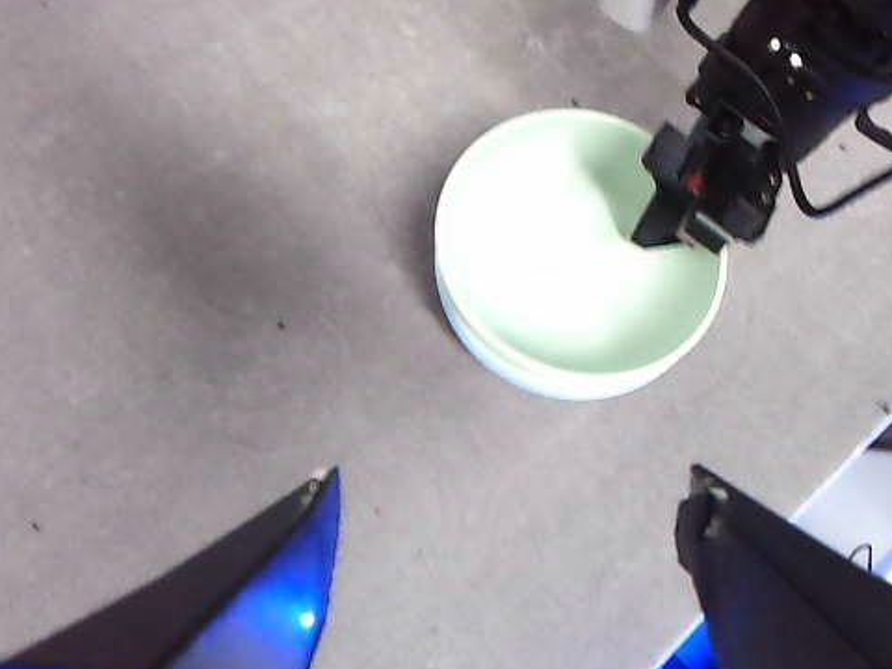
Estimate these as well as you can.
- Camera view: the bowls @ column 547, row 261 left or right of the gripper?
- right
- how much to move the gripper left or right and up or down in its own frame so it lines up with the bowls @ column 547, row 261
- right: 0.02 m; down: 0.05 m
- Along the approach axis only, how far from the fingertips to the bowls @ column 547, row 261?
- 0.31 m
